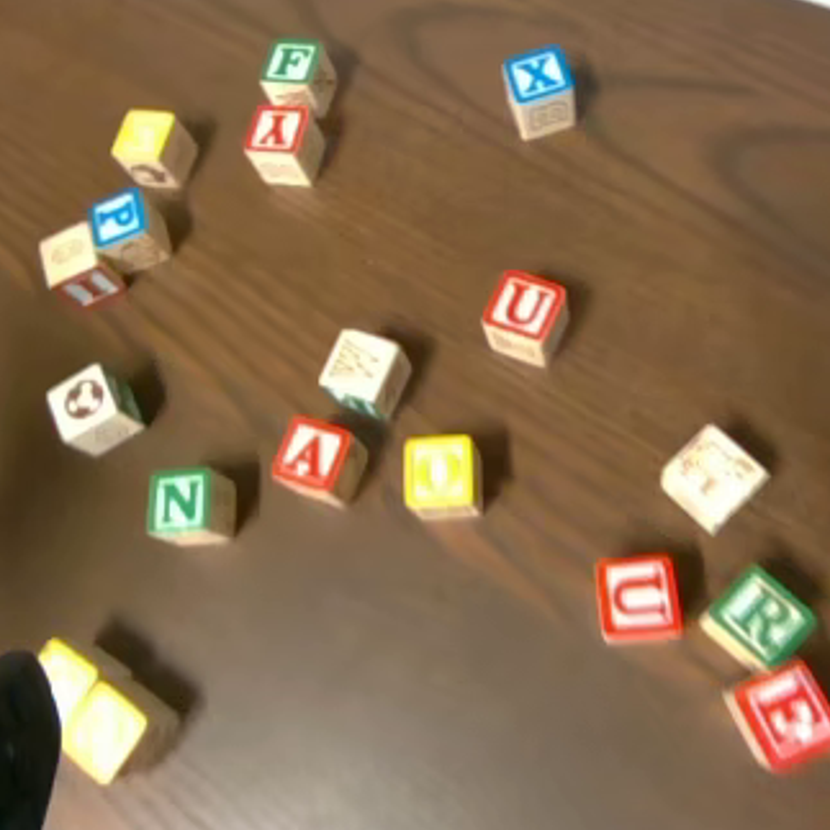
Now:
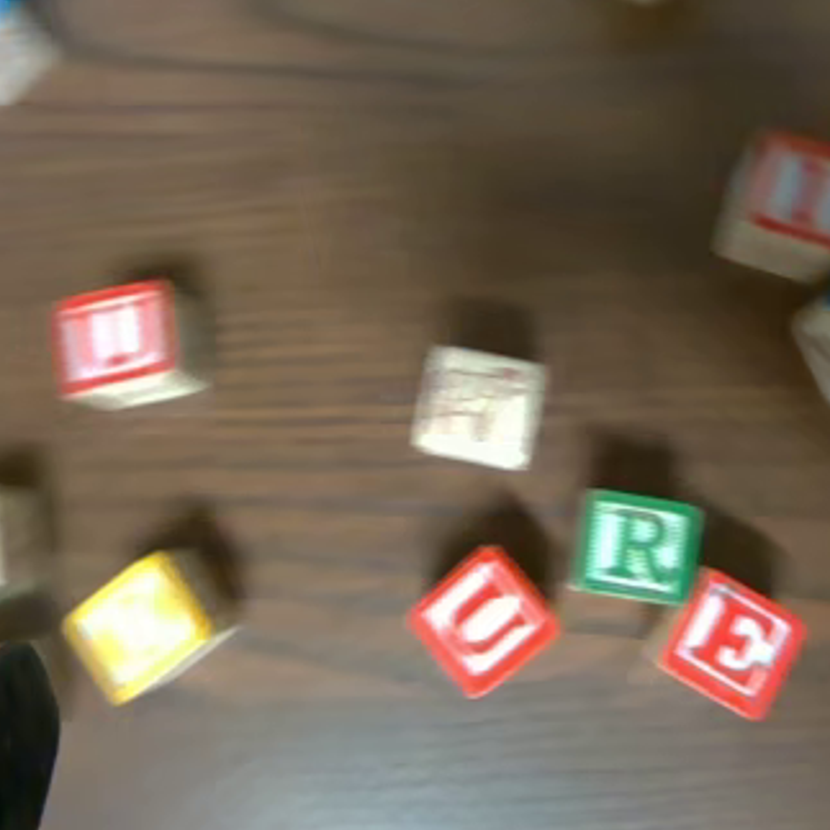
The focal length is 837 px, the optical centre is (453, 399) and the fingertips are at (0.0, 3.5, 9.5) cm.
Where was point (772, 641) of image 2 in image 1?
[815, 730]
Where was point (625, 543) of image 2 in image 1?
[756, 608]
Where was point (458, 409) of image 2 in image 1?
[702, 466]
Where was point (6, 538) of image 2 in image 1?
[390, 380]
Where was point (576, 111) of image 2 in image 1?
out of view
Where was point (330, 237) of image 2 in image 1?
[681, 325]
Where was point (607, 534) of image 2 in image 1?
[748, 595]
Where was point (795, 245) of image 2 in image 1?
out of view
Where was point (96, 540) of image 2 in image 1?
[430, 412]
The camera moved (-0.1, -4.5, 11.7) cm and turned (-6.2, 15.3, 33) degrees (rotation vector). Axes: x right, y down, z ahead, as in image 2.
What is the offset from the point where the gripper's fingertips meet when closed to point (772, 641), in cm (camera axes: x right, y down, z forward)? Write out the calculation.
In image 1: (815, 730)
Lens distortion: small
Corrected for the turn = (815, 730) rotated by (6.2, -15.3, -33) degrees = (659, 447)
Shift in y = 447 − 641 = -194 px
Pixels from centre = 447 − 399 = 48 px
Depth = (focal length × move down − pixels from centre × move ahead) ÷ shift = (837 × (-4.5) − 48 × 11.7) ÷ (-194) = (-3766.5 − 561.6) ÷ (-194) = -4328.1 ÷ (-194) = 22.3 cm
Right of the camera = (x − centre x) × depth ÷ focal length = (772 − 453) × 22.3 ÷ 837 = 8.5 cm
Down from the camera = (y − centre y) × depth ÷ focal length = (641 − 399) × 22.3 ÷ 837 = 6.4 cm
Offset = (right, down, depth) − fingertips = (8.5, 6.4, 22.3) − (0.0, 3.5, 9.5) = (8.5, 2.9, 12.8) cm
Between the fingers? no
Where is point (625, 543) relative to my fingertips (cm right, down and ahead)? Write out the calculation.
In image 1: (756, 608)
Lens distortion: small
Corrected for the turn = (756, 608) rotated by (6.2, -15.3, -33) degrees = (564, 385)
Shift in y = 385 − 543 = -158 px
Pixels from centre = 385 − 399 = -14 px
Depth = (focal length × move down − pixels from centre × move ahead) ÷ shift = (837 × (-4.5) − (-14) × 11.7) ÷ (-158) = (-3766.5 − (-163.8)) ÷ (-158) = -3602.7 ÷ (-158) = 22.8 cm
Right of the camera = (x − centre x) × depth ÷ focal length = (625 − 453) × 22.8 ÷ 837 = 4.7 cm
Down from the camera = (y − centre y) × depth ÷ focal length = (543 − 399) × 22.8 ÷ 837 = 3.9 cm
Offset = (right, down, depth) − fingertips = (4.7, 3.9, 22.8) − (0.0, 3.5, 9.5) = (4.7, 0.4, 13.3) cm
Between the fingers? no
